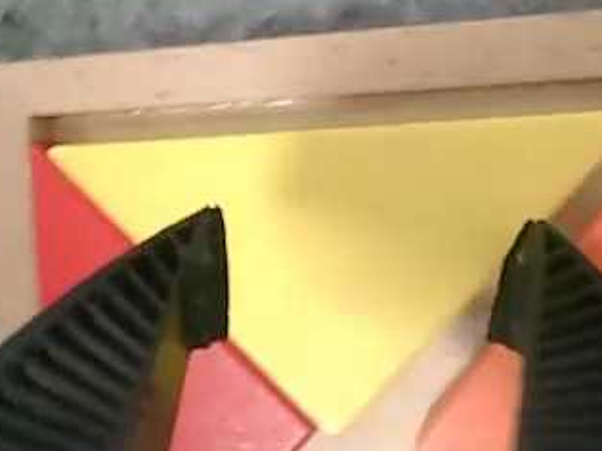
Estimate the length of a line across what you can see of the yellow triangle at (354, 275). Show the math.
True span ≈ 4.4 cm
Endpoints: (345, 129), (363, 406)
Apparent span = √((363 − 345)² + (406 − 129)²) = 278 px
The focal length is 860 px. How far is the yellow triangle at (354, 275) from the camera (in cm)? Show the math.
Depth = focal length × true span ÷ apparent span = 860 × 4.4 ÷ 278 = 13.6 cm
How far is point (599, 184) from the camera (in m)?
0.127
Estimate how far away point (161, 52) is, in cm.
14.8
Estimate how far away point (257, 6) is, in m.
0.149
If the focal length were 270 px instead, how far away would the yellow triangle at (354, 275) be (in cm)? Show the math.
Depth = focal length × true span ÷ apparent span = 270 × 4.4 ÷ 278 = 4.3 cm
